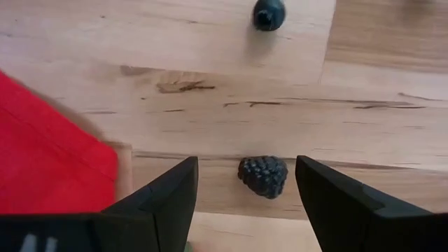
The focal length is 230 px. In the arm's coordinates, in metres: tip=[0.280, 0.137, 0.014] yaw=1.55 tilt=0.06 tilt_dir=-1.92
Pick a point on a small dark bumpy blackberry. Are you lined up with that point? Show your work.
Small dark bumpy blackberry: at (264, 175)
Where the gripper would land: (248, 143)
Error right in the picture ~ 0.008 m
Error up in the picture ~ -0.010 m
Picture right, in the arm's axes = (cos(yaw), sin(yaw)) = (cos(1.55), sin(1.55)) = (0.021, 1.000)
Picture up, in the arm's axes = (-sin(yaw), cos(yaw)) = (-1.000, 0.021)
Move = error right * picture right + error up * picture up = 0.008 * (0.021, 1.000) + (-0.010) * (-1.000, 0.021) = (0.010, 0.008) m
Target = tip + move = (0.280, 0.137) + (0.010, 0.008) = (0.290, 0.145) m
Length of the move = sqrt(0.010**2 + 0.008**2) = 0.013 m
Lined up (within 0.02 m)? 0.013 < 0.02, so yes
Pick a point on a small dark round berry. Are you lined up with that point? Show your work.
Small dark round berry: at (269, 14)
Where the gripper would land: (248, 143)
Error right in the picture ~ 0.007 m
Error up in the picture ~ 0.067 m
Picture right, in the arm's axes = (cos(yaw), sin(yaw)) = (cos(1.55), sin(1.55)) = (0.021, 1.000)
Picture up, in the arm's axes = (-sin(yaw), cos(yaw)) = (-1.000, 0.021)
Move = error right * picture right + error up * picture up = 0.007 * (0.021, 1.000) + 0.067 * (-1.000, 0.021) = (-0.067, 0.008) m
Target = tip + move = (0.280, 0.137) + (-0.067, 0.008) = (0.213, 0.145) m
Length of the move = sqrt((-0.067)**2 + 0.008**2) = 0.067 m
Lined up (within 0.02 m)? 0.067 >= 0.02, so no
